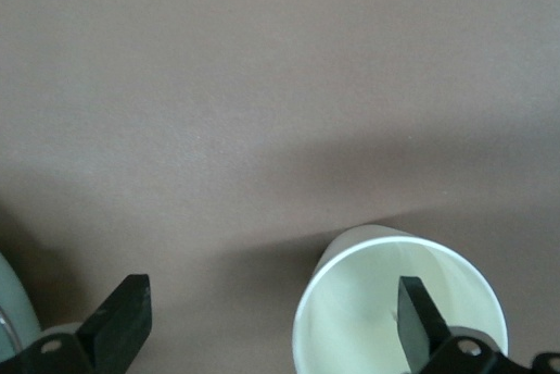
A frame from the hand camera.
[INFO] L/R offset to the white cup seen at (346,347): 0.033m right
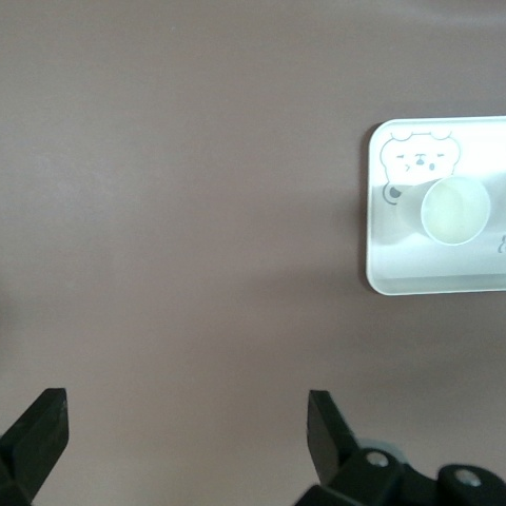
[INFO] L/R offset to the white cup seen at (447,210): 0.270m right
